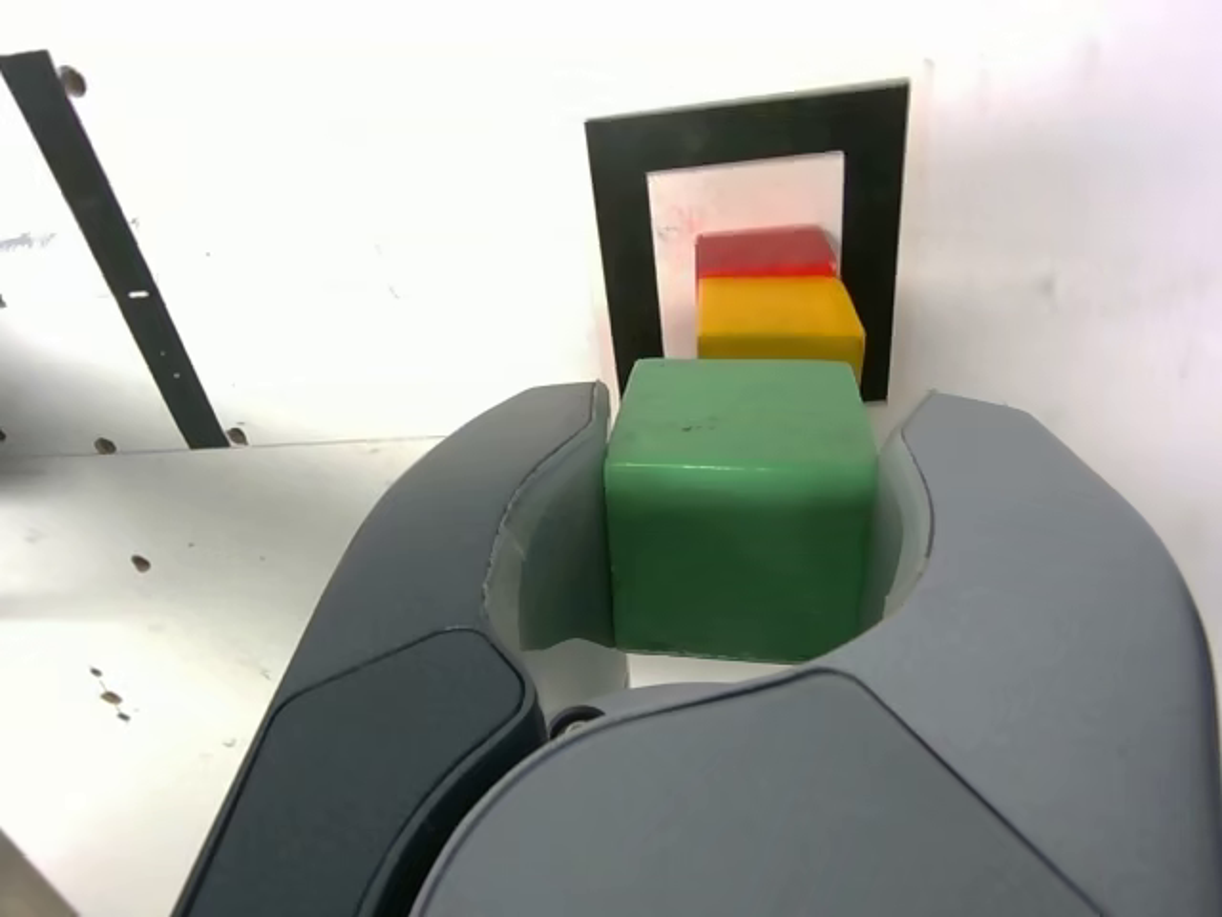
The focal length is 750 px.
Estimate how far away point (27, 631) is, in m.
0.395
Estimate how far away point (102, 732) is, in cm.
43.7
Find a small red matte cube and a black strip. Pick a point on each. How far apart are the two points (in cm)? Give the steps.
Small red matte cube: pixel (778, 249), depth ≈ 22.7 cm
Black strip: pixel (31, 77), depth ≈ 24.3 cm
Difference across the image ≈ 24.9 cm
Depth difference = 24.3 − 22.7 = 1.6 cm
Total distance = √(difference across the image² + depth difference²) = √(24.9² + 1.6²) = 25.0 cm
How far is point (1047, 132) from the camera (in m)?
0.220
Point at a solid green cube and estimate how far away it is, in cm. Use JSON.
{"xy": [739, 469], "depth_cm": 10.3}
